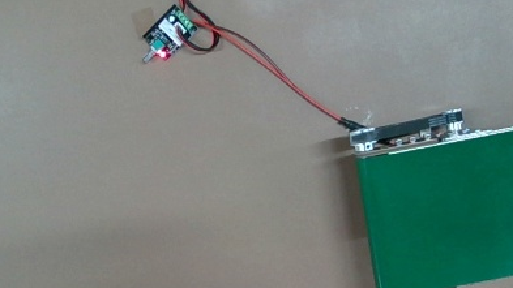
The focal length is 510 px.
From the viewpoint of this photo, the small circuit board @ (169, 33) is 53.1 cm away.
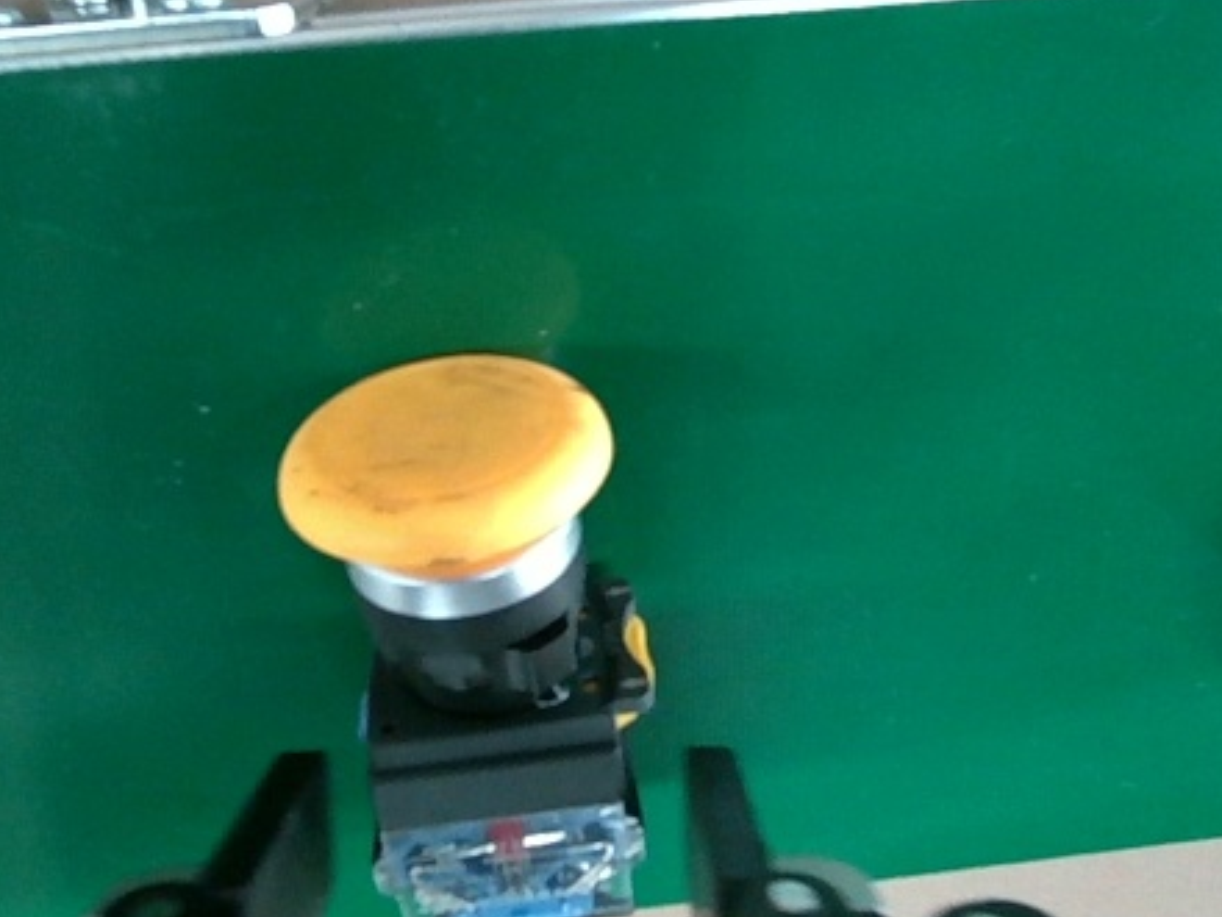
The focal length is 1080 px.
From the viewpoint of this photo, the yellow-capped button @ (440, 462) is 12.5 cm away.
